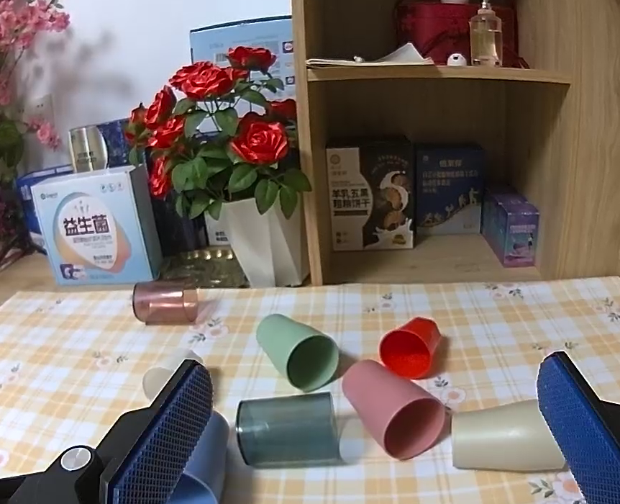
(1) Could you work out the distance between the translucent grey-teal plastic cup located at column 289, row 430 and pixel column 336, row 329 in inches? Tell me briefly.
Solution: Straight line: 10.2 inches.
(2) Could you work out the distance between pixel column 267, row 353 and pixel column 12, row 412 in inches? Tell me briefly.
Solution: Straight line: 14.7 inches.
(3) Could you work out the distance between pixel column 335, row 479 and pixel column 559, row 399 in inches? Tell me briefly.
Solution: Straight line: 13.4 inches.
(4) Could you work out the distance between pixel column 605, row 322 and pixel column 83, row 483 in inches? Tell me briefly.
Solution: Straight line: 26.5 inches.
